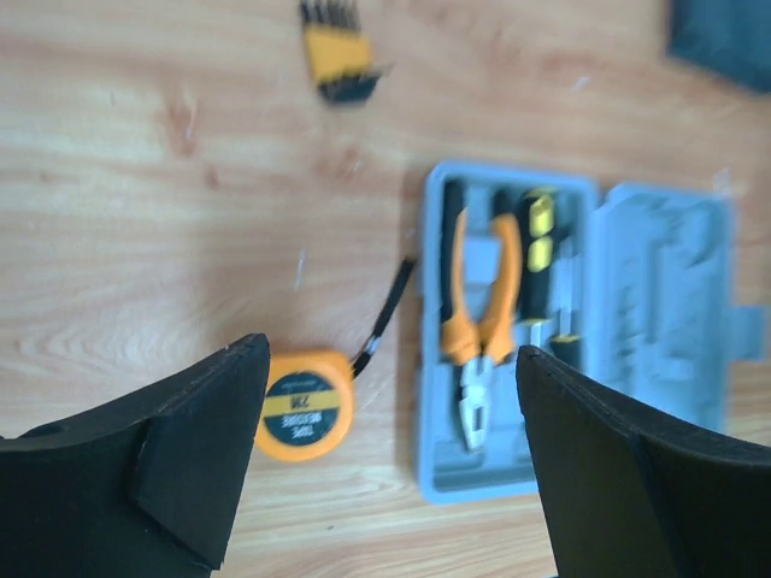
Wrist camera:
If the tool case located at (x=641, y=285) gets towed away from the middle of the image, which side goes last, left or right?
left
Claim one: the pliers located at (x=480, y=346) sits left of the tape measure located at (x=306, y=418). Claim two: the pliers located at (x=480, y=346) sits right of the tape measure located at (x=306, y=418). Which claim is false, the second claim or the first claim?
the first claim
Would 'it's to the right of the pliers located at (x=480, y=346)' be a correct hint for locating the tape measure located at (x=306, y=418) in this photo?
no
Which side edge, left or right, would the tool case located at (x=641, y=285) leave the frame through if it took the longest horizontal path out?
left
